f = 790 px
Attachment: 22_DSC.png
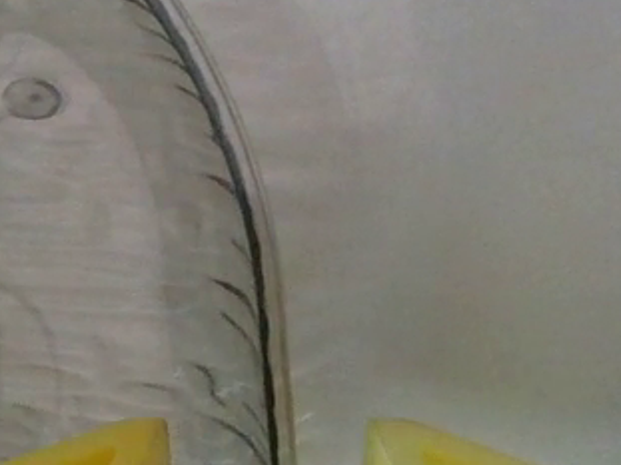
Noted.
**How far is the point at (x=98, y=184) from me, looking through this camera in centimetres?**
Looks like 10.6cm.

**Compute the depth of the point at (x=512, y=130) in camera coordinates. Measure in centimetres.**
The camera is 9.1cm from the point at (x=512, y=130).

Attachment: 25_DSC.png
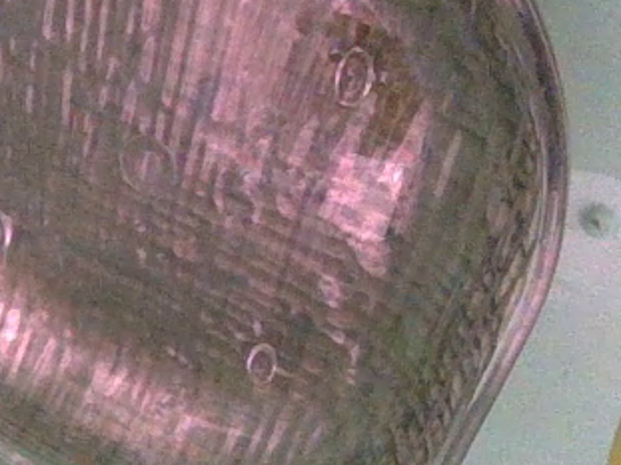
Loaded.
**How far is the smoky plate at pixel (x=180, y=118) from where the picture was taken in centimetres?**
It's roughly 13.9cm from the lens.

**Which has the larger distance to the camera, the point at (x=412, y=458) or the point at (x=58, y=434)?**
the point at (x=58, y=434)

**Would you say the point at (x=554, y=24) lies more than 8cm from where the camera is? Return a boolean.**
true

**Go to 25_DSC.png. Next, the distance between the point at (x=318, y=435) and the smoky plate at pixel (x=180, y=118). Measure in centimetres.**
~6.7cm

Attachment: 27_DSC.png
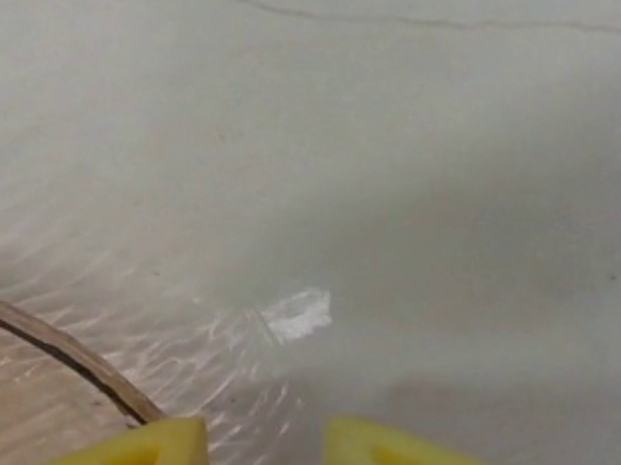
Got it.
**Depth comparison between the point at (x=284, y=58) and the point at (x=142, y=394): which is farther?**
I think the point at (x=142, y=394).

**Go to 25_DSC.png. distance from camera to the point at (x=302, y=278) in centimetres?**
Roughly 14.4cm from the viewpoint.

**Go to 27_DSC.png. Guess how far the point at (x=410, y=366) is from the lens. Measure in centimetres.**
Approximately 11.0cm.

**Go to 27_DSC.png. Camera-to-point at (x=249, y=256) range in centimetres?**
10.5cm, roughly.

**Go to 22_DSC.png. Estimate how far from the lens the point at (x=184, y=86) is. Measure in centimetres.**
The point at (x=184, y=86) sits about 9.9cm away.

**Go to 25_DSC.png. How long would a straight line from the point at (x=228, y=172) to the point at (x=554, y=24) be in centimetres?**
They're about 6.1cm apart.

